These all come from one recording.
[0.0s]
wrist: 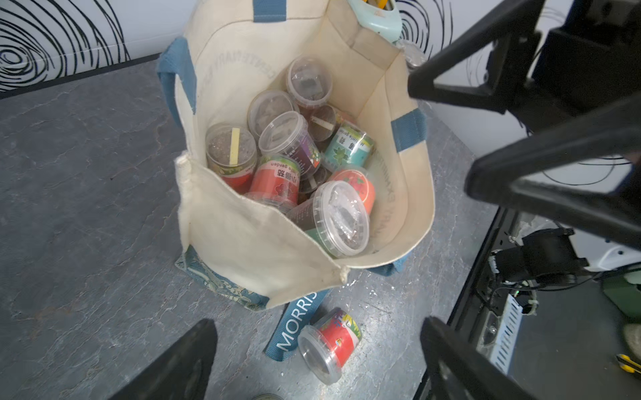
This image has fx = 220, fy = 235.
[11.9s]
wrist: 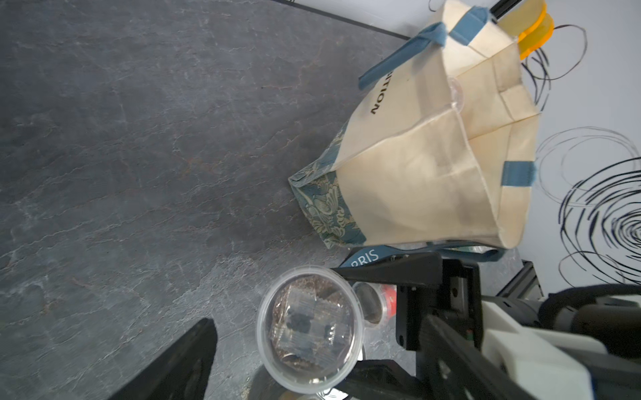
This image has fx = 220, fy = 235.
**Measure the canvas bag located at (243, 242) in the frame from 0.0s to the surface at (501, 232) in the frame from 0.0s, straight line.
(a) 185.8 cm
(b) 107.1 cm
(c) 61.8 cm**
c

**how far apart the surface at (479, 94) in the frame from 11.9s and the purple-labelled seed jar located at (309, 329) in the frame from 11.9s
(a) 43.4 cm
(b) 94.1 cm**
a

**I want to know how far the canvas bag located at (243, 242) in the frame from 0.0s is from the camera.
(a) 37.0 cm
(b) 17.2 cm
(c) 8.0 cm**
b

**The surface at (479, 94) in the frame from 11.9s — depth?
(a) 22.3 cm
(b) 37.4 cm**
b

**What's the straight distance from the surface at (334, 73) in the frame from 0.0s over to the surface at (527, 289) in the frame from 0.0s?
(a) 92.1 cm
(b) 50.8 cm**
b

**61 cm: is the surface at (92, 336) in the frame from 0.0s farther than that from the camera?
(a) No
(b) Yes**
a

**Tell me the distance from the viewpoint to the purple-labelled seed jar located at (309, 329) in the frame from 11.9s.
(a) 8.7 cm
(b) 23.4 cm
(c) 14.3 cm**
c

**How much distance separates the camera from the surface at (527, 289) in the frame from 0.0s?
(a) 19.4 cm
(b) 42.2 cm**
b

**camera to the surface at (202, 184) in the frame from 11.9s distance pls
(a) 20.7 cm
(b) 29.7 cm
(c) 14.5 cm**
b

